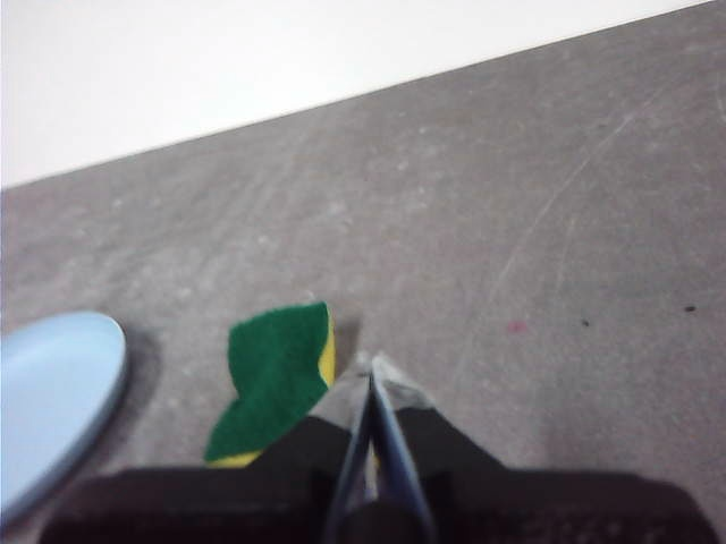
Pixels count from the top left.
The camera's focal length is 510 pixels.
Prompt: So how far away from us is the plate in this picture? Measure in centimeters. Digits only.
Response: 37.7

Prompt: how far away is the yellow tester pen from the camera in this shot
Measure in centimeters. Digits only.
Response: No yellow tester pen in view.

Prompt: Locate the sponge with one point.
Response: (276, 374)

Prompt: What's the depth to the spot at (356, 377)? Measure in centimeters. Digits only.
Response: 11.5

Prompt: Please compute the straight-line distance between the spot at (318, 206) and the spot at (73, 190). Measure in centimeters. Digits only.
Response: 52.2

